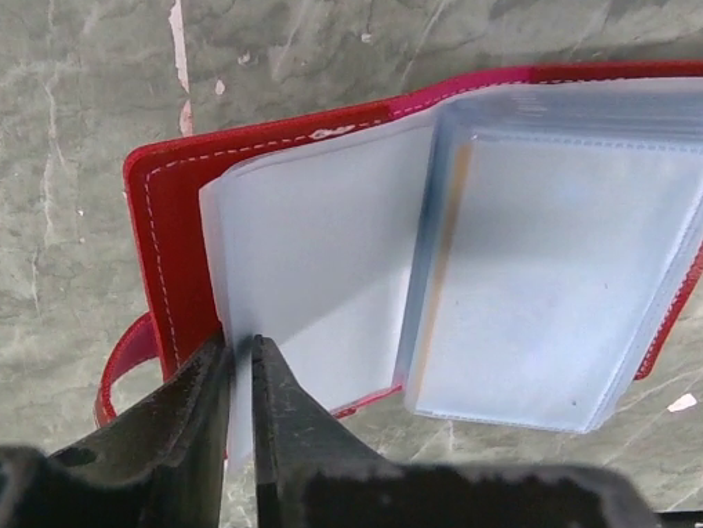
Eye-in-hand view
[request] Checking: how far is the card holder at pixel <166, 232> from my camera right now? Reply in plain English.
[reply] From the viewpoint of this photo, the card holder at pixel <166, 232> is 12.8 centimeters away.
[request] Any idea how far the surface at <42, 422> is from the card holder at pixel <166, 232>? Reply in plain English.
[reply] As the crow flies, the surface at <42, 422> to the card holder at pixel <166, 232> is 11.8 centimeters.
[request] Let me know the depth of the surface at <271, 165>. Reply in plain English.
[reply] The camera sees the surface at <271, 165> at a depth of 12.7 centimeters.
